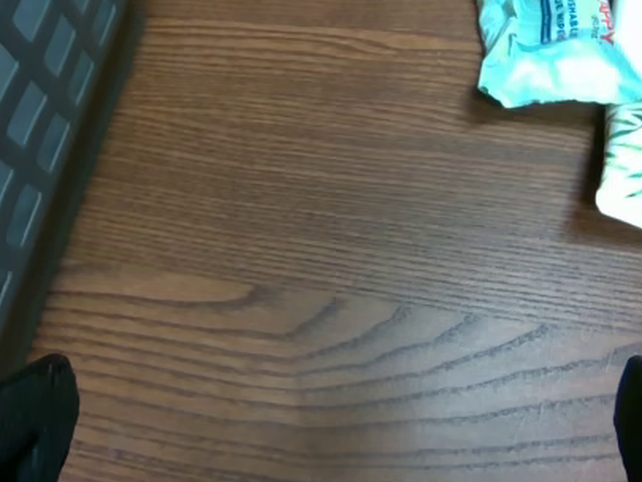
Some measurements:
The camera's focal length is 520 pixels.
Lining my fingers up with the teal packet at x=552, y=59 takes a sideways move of 10.4 centimetres to the right.
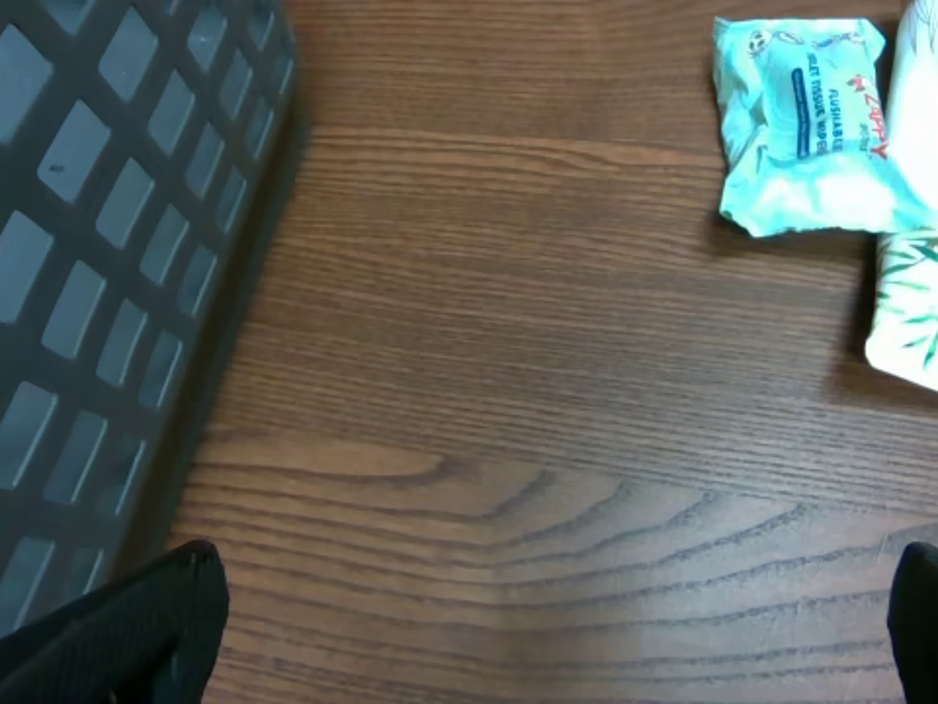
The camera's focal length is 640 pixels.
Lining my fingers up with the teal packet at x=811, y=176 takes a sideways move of 10.4 centimetres to the right.
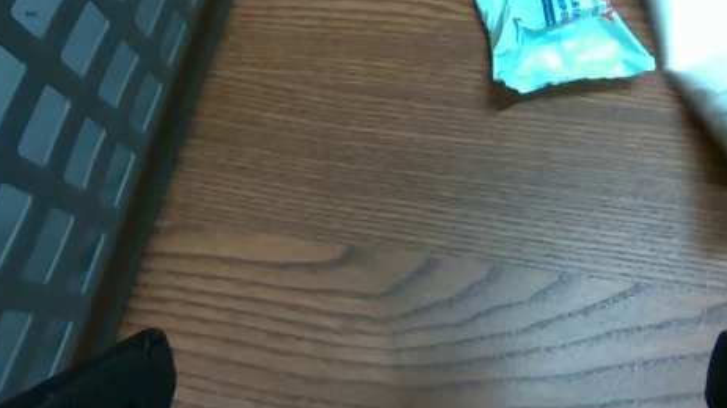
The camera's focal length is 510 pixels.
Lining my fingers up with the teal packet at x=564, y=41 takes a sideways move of 6.5 centimetres to the right.
